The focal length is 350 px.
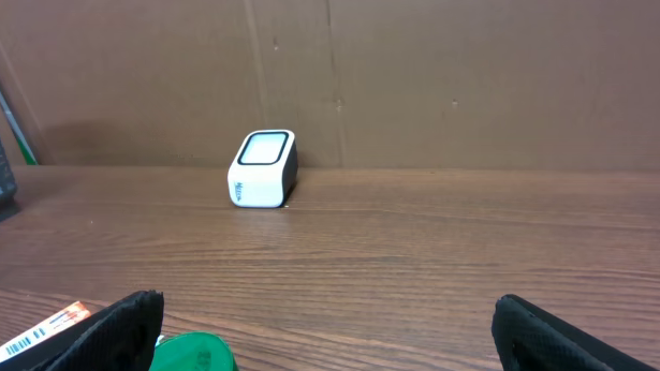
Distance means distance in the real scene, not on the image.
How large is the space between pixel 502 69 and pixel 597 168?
0.218 meters

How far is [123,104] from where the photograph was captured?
0.732m

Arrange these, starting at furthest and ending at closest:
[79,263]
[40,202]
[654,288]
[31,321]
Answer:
[40,202], [79,263], [31,321], [654,288]

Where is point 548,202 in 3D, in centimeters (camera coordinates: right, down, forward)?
(29.8, 2.3, 47.2)

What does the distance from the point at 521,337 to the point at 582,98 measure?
1.814ft

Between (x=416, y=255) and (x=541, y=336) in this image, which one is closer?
(x=541, y=336)

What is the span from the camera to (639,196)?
1.513ft

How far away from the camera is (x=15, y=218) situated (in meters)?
0.597

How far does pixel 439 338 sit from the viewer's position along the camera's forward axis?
297mm

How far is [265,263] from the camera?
0.415m

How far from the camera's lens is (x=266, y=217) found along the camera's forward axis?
0.513 m

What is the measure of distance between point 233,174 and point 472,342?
385mm

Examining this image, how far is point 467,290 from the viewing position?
13.54 inches

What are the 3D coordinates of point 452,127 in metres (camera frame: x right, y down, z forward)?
(0.200, -0.096, 0.568)

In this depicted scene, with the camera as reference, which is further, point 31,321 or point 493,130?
point 493,130

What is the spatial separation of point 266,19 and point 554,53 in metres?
0.439

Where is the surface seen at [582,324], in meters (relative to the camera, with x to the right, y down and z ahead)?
(0.215, 0.118, 0.296)

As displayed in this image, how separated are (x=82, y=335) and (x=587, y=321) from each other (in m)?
0.364

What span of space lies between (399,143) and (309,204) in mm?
196

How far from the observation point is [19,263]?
0.467m

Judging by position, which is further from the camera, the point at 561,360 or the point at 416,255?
the point at 416,255

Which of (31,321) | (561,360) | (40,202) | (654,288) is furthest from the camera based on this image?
(40,202)

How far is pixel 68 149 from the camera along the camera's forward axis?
2.732 feet
